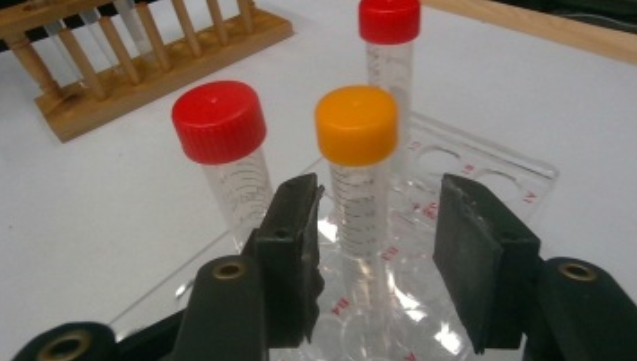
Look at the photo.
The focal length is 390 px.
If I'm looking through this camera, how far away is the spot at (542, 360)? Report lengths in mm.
around 65 mm

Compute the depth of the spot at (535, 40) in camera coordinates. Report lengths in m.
around 0.344 m

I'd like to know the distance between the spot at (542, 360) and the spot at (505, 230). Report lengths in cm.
around 2.3 cm

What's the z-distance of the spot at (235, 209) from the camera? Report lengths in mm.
around 95 mm

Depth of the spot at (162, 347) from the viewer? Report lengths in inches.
around 2.6 in

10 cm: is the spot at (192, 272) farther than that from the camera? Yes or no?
yes

